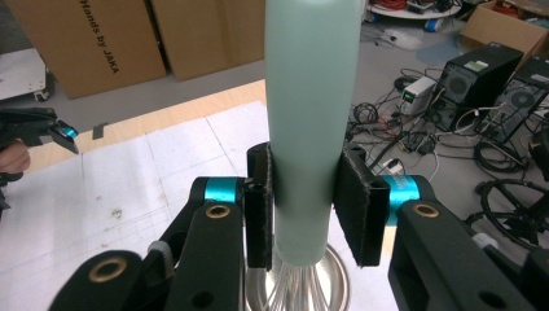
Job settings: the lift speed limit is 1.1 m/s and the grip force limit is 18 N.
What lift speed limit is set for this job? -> The lift speed limit is 1.1 m/s.
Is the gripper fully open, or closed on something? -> Closed on a pale green handle.
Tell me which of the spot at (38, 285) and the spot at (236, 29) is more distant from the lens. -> the spot at (236, 29)
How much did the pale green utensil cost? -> The photo doesn't show a price, so I can't tell.
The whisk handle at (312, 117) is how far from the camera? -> about 81 millimetres
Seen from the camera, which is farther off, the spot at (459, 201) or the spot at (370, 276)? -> the spot at (459, 201)
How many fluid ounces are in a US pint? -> There are 16 US fluid ounces in a US pint.
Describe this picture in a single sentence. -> A black gripper holds a pale green handle with metal wires below it over a white work surface, with cardboard boxes, cables and black equipment in the background.
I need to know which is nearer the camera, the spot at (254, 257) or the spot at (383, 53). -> the spot at (254, 257)
